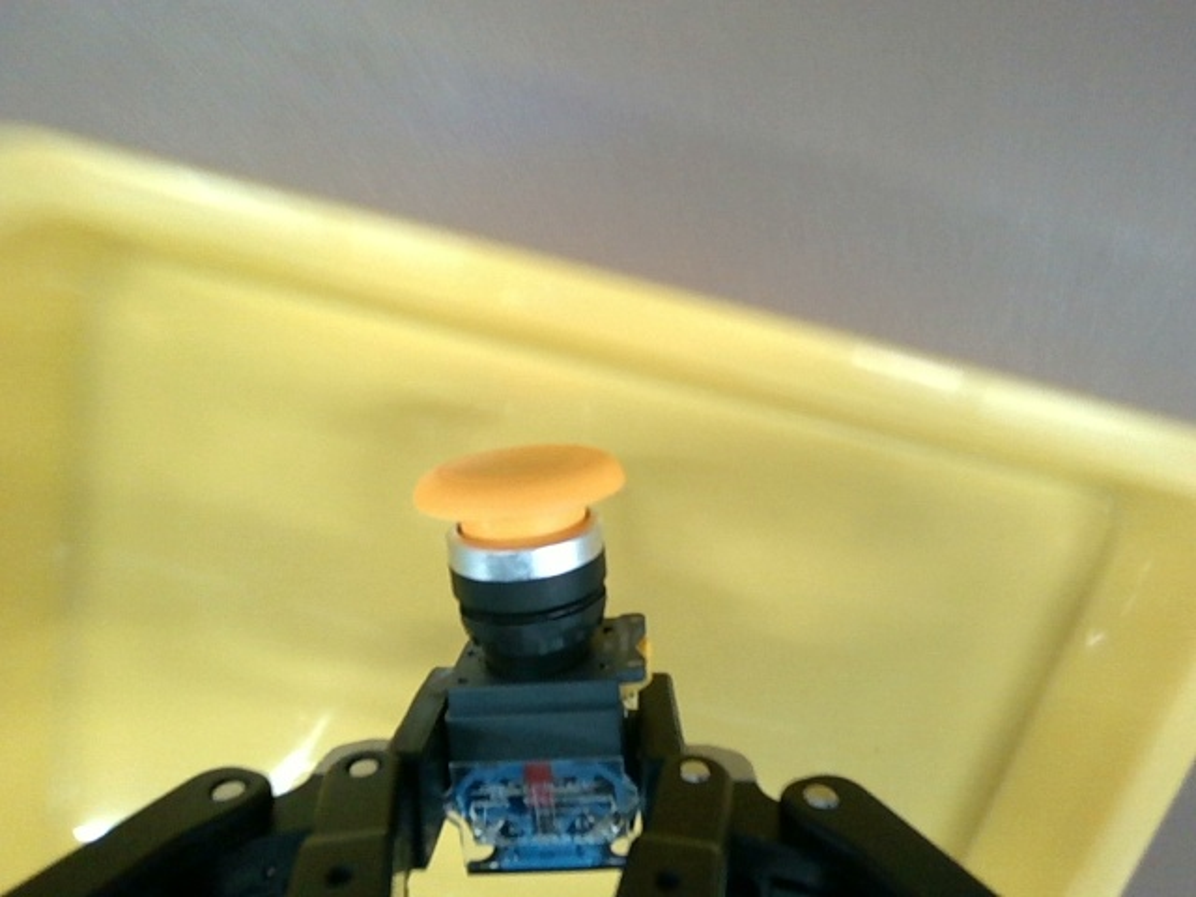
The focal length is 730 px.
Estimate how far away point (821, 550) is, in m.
0.202
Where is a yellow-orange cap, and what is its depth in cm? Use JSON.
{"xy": [520, 496], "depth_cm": 12.8}
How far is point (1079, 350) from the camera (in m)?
0.189
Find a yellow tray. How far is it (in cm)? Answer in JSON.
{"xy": [907, 570], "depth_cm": 20.5}
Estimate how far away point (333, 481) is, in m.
0.193
